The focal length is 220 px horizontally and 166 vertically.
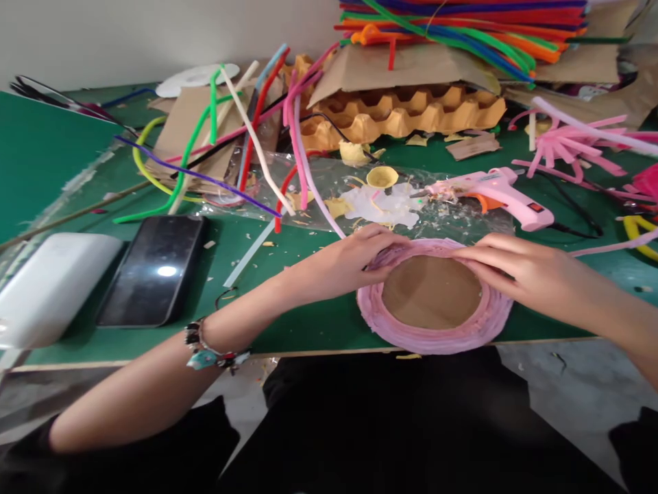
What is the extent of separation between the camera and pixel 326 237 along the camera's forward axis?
0.866ft

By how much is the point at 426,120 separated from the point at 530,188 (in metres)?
0.180

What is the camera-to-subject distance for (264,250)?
26.5 centimetres

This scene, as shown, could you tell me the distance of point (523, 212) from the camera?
0.200 meters

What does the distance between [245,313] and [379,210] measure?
19.4cm

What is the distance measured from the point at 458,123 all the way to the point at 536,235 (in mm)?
225

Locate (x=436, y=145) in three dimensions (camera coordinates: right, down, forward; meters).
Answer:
(0.156, -0.194, 0.292)

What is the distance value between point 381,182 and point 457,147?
13.8cm

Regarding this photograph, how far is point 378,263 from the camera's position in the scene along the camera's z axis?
225 millimetres

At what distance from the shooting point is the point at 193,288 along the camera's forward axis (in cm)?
26.3

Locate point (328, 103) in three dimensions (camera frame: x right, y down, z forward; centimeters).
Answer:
(0.2, -29.2, 33.4)

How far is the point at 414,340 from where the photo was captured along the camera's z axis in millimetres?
187

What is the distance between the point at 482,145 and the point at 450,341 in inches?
12.96

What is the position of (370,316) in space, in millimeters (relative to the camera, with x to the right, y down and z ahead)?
(40, 87, 202)

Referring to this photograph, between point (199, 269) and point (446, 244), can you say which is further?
point (199, 269)

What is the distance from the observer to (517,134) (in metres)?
0.275

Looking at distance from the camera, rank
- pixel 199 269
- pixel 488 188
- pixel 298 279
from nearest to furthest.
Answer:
1. pixel 298 279
2. pixel 488 188
3. pixel 199 269

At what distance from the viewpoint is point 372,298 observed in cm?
21.0

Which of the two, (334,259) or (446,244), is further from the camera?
(446,244)

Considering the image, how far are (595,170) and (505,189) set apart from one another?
0.153 meters

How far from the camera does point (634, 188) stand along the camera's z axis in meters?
0.207

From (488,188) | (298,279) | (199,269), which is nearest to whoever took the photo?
(298,279)
